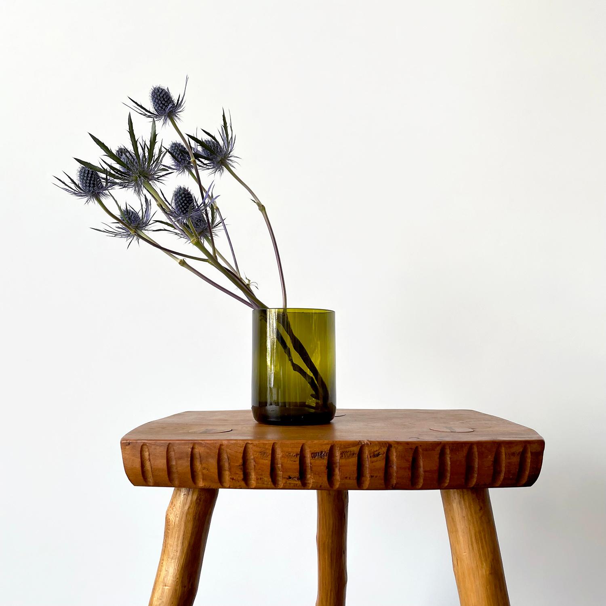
Tell me the distance from the viewpoint to the spiky flower bract @ x=134, y=161. Give it in millimeters. Answer in JSON. -> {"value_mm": 807}
Tell me the distance from the viewpoint to the vase base @ x=292, y=414. Give it in millimeters. Answer in JSON. -> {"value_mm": 830}
Tell me the distance from the viewpoint to the green stem @ x=269, y=228. Give it in millimeters. Answer in JSON. -> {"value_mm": 847}
Tell me the distance from the viewpoint to the flower stem @ x=173, y=254. Give it in millimeters. Answer in JSON. -> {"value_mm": 876}
